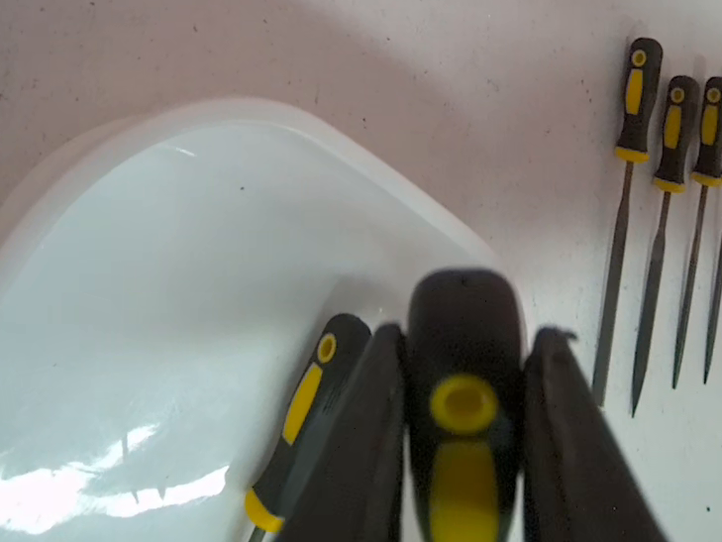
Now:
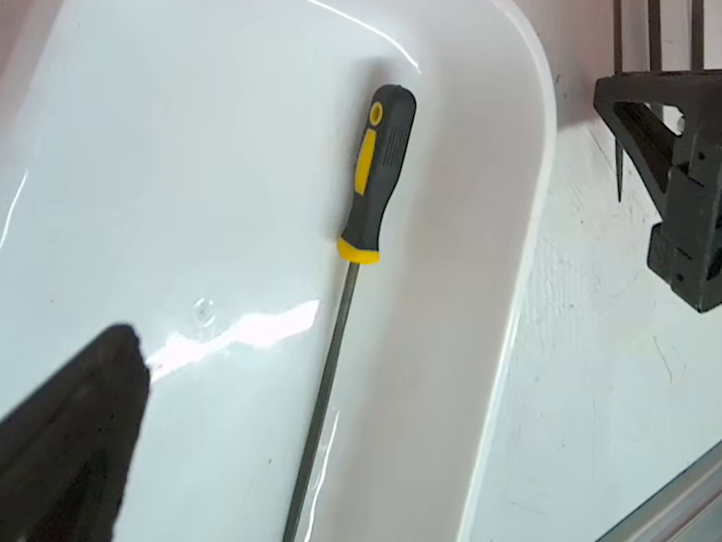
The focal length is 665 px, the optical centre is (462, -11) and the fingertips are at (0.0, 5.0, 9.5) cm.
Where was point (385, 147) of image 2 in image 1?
[329, 390]
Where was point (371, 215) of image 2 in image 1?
[294, 472]
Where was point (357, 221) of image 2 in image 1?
[275, 475]
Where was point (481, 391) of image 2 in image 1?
out of view
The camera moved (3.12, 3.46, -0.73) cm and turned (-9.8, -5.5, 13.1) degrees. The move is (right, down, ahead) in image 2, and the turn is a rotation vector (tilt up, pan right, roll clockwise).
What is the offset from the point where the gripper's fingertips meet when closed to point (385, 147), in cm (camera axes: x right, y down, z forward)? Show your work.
Match in image 1: (329, 390)
Lens distortion: small, but non-square pixels can throw off triangulation
Depth by eye ≈ 24.7 cm
Right of the camera ≈ -2.9 cm
Down from the camera ≈ 5.5 cm
Offset = (right, down, depth) - fingertips = (-2.9, 5.5, 24.7) - (0.0, 5.0, 9.5) = (-2.9, 0.5, 15.2) cm
Is that point where the fingertips would close? no
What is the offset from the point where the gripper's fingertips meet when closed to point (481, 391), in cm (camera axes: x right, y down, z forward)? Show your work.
Match in image 1: out of view, so can't triangulate
Depth by eye ≈ 22.7 cm
Right of the camera ≈ 0.6 cm
Down from the camera ≈ 12.9 cm
Offset = (right, down, depth) - fingertips = (0.6, 12.9, 22.7) - (0.0, 5.0, 9.5) = (0.6, 7.9, 13.2) cm
Is that point where the fingertips would close? no
